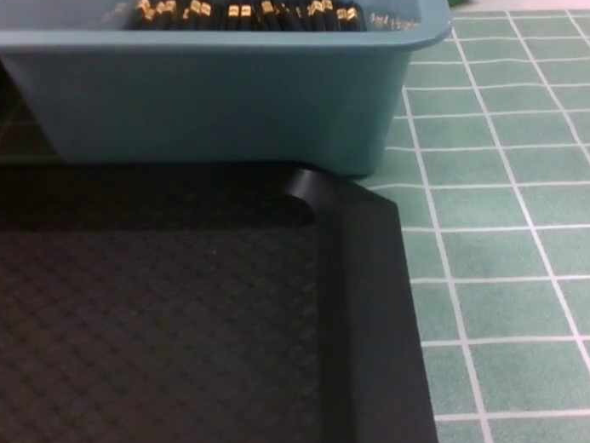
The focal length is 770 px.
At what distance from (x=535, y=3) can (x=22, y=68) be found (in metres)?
0.443

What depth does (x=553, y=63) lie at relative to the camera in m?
0.551

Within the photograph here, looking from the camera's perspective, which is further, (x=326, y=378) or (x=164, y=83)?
(x=164, y=83)

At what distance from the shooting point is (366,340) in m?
0.280

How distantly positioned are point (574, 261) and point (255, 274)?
0.506 ft

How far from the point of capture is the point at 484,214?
0.400 metres

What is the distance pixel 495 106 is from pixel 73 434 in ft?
1.091

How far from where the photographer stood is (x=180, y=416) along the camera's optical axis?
29.4cm

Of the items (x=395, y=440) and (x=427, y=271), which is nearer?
(x=395, y=440)

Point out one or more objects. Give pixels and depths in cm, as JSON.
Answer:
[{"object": "blue box", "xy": [212, 97], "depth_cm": 38.3}]

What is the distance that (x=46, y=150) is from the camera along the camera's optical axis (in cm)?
46.0

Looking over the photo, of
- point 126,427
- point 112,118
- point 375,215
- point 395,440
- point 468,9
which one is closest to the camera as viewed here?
point 395,440

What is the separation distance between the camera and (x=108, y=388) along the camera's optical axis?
0.308m

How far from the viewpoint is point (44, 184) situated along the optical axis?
0.411 meters

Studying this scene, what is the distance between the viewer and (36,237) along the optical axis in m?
0.390

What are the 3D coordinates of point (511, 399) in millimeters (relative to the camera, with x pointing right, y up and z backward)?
(85, -71, -297)

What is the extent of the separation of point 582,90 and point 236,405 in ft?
1.138

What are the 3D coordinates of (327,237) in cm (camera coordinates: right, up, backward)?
(1.6, -0.8, -37.5)
